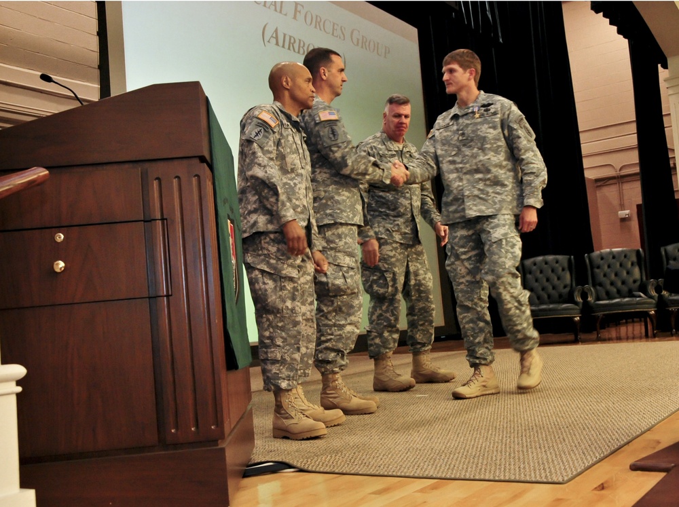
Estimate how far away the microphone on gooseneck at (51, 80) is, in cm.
232.2
